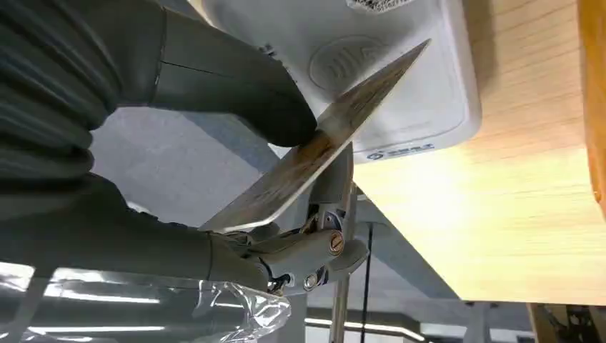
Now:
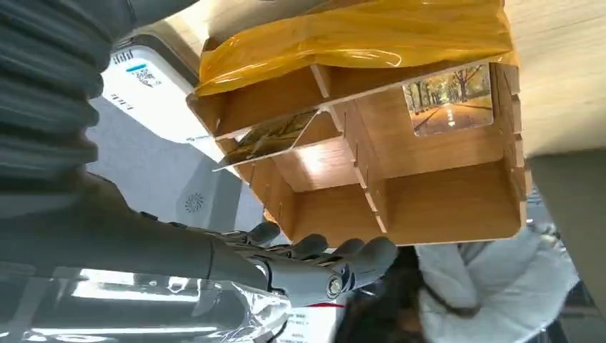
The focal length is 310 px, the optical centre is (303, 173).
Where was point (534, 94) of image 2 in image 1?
out of view
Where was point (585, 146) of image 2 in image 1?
out of view
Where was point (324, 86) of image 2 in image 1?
out of view
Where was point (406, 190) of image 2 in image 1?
out of view
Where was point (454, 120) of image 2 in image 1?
out of view
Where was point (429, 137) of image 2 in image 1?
out of view
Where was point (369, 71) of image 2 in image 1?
out of view
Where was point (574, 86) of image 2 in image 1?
out of view
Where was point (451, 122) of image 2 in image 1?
out of view
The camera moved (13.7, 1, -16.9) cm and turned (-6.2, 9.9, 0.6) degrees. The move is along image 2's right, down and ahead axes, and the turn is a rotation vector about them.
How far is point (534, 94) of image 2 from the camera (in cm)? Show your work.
In image 1: out of view, so can't triangulate
Estimated depth ≈ 27.2 cm
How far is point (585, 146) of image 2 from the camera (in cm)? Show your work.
In image 1: out of view, so can't triangulate
Estimated depth ≈ 32.3 cm
